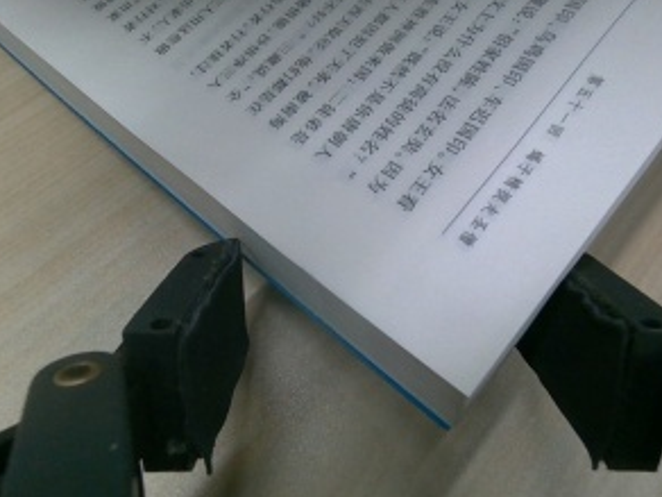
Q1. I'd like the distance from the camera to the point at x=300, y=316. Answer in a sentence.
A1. It's 10.3 cm away.

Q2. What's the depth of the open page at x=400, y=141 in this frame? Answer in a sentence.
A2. I'd estimate 9.4 cm.

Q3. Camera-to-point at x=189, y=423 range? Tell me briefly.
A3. Approximately 6.6 cm.

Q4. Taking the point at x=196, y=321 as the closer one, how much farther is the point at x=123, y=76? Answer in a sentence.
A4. It's 3.5 cm farther away.

